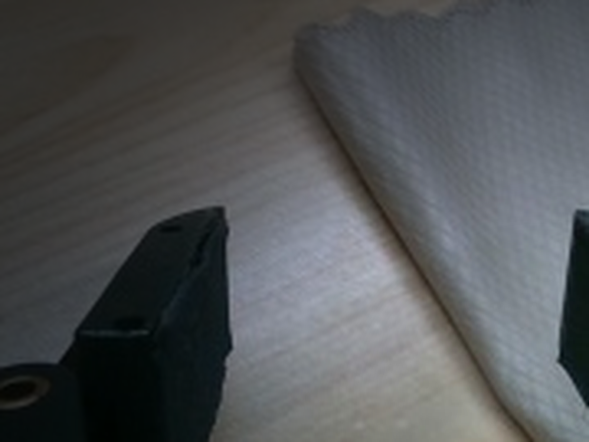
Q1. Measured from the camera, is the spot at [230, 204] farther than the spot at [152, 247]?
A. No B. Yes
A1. B. Yes

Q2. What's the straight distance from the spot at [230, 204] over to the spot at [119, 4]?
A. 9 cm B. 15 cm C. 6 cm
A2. C. 6 cm

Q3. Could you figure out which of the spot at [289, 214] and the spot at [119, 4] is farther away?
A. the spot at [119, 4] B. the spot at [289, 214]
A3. A. the spot at [119, 4]

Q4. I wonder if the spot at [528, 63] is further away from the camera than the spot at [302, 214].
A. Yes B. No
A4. A. Yes

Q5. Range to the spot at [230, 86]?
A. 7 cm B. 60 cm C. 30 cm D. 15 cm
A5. D. 15 cm

